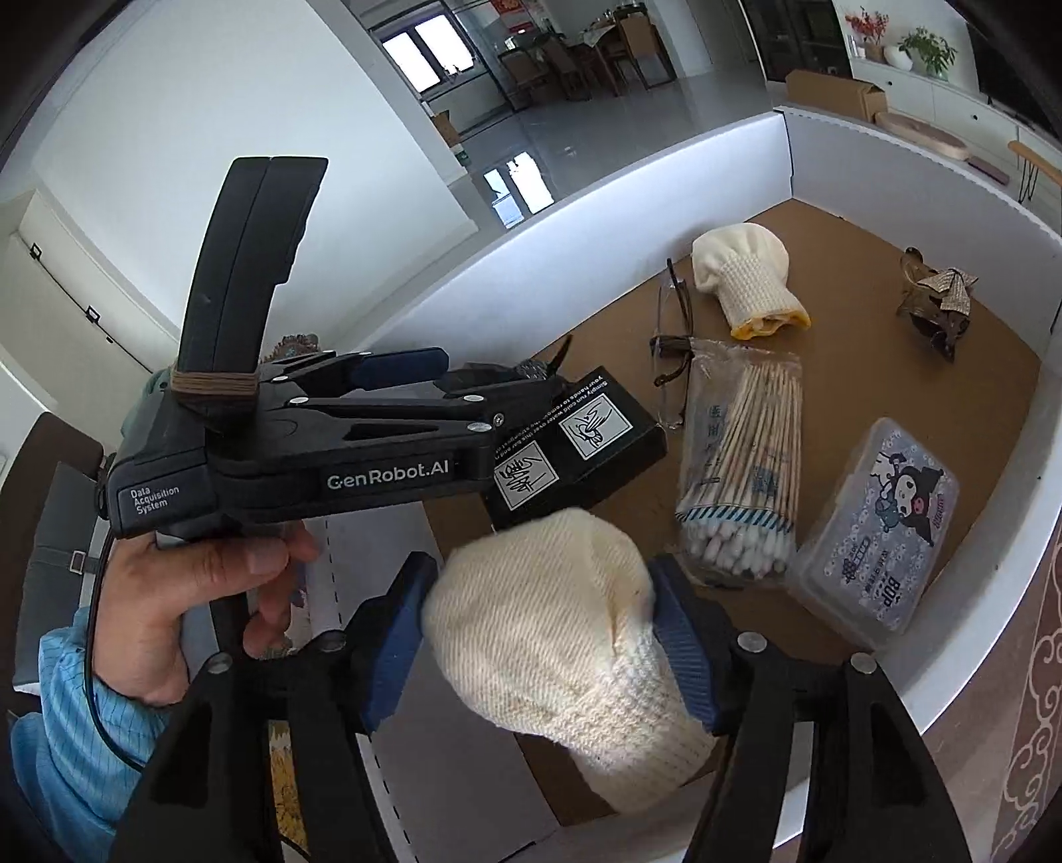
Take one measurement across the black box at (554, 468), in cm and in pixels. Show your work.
Actual span ≈ 9.4 cm
Edge pixels: (491, 516), (639, 405)
Span in pixels = √((639 − 491)² + (516 − 405)²) = 185 px
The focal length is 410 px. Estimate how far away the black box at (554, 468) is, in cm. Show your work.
Depth = focal length × actual span / span in pixels = 410 × 9.4 / 185 = 20.8 cm
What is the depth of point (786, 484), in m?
0.163
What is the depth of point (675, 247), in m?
0.278
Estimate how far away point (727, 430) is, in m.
0.186
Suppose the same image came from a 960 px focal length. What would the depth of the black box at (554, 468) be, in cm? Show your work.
Depth = focal length × actual span / span in pixels = 960 × 9.4 / 185 = 48.8 cm
